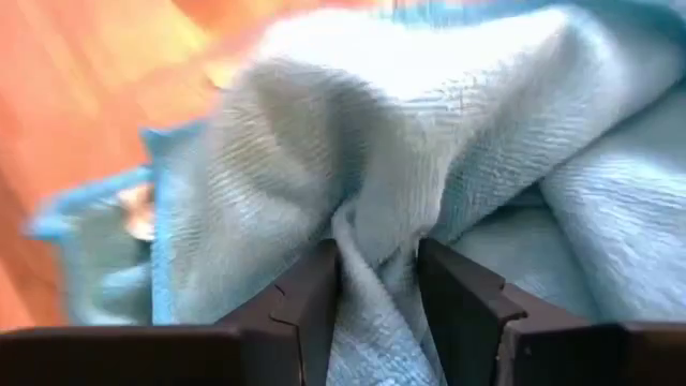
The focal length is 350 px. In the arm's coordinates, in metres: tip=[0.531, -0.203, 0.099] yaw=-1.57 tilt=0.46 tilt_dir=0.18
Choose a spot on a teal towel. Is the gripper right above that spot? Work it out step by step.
Teal towel: at (429, 139)
Where the gripper would land: (380, 254)
Error right in the image ~ 0.013 m
Error up in the image ~ 0.032 m
Image right, in the arm's axes = (cos(yaw), sin(yaw)) = (cos(-1.57), sin(-1.57)) = (0.001, -1.000)
Image up, in the arm's axes = (-sin(yaw), cos(yaw)) = (1.000, 0.001)
Move = error right * image right + error up * image up = 0.013 * (0.001, -1.000) + 0.032 * (1.000, 0.001) = (0.032, -0.013) m
Goal = tip + move = (0.531, -0.203) + (0.032, -0.013) = (0.563, -0.216) m
Length of the move = sqrt(0.032**2 + (-0.013)**2) = 0.035 m
Lined up (within 0.02 m)? 0.035 >= 0.02, so no
